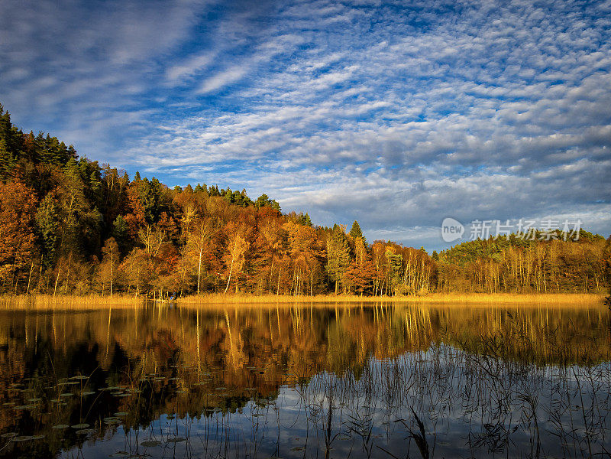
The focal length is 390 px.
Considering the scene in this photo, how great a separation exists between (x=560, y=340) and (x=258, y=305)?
4389cm

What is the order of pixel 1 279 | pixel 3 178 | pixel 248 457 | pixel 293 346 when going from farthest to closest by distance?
pixel 3 178 → pixel 1 279 → pixel 293 346 → pixel 248 457

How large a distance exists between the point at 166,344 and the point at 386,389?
13.5 m

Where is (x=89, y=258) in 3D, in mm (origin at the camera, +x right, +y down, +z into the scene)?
(-39418, 5233, 70688)

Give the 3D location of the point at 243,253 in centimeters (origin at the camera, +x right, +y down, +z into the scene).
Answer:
(-1164, 450, 7238)

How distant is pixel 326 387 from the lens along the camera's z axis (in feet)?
38.1

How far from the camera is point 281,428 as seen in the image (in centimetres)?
873

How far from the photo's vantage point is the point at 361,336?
77.9ft

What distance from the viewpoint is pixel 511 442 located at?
7.82 metres

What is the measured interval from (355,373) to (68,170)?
3275 inches

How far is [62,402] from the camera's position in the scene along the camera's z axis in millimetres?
10203

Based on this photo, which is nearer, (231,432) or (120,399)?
(231,432)

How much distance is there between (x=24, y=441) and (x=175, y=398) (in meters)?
3.75

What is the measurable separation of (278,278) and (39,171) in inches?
1942

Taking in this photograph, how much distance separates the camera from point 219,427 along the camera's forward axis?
28.8ft

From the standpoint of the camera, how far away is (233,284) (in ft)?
240

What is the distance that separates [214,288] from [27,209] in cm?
3318

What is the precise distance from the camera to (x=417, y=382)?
12375 millimetres

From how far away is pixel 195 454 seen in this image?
7.32 metres

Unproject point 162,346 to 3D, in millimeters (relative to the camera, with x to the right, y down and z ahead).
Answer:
(-7402, 6060, 20000)

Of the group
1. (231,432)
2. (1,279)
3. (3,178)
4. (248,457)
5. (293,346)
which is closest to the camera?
(248,457)

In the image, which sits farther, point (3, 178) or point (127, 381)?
point (3, 178)

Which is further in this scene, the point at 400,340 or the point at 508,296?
the point at 508,296
